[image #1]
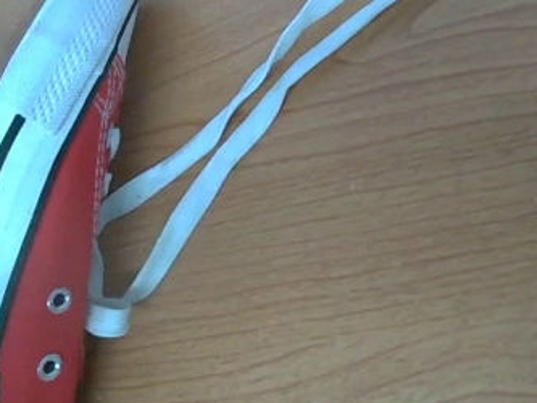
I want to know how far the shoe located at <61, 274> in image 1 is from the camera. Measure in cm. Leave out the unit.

20.0

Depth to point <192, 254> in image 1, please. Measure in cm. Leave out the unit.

22.7

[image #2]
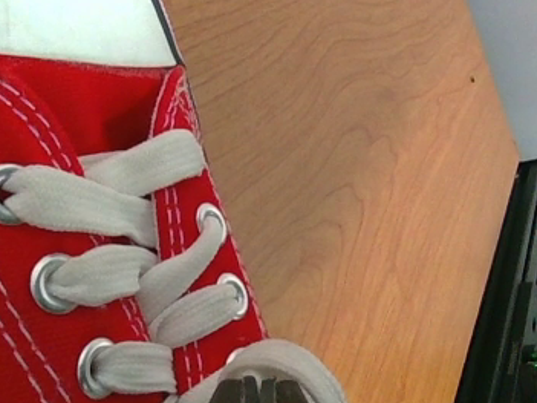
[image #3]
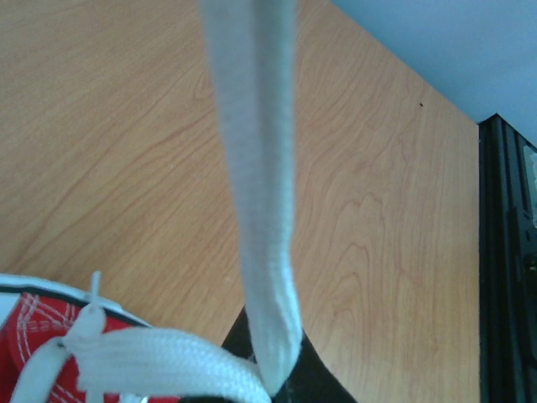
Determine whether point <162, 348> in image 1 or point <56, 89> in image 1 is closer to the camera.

point <56, 89> in image 1

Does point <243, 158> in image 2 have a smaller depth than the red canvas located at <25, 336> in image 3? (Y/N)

N.

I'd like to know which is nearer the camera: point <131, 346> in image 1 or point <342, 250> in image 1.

point <342, 250> in image 1

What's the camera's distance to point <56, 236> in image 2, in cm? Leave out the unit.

9.7

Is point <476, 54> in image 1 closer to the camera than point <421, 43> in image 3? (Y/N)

Y.

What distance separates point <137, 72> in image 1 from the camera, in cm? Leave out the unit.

25.4

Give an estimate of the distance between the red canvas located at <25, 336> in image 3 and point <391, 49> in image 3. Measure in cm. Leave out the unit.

59.8

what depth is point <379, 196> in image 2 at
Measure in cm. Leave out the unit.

31.3

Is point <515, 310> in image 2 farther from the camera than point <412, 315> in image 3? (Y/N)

Y.

